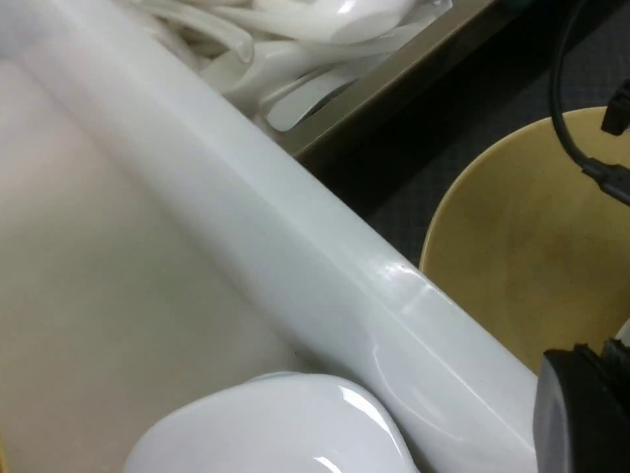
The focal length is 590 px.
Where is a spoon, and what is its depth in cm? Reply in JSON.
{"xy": [342, 22], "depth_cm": 34.2}
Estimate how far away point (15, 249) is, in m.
0.378
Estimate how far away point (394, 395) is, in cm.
25.5
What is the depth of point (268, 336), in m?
0.346
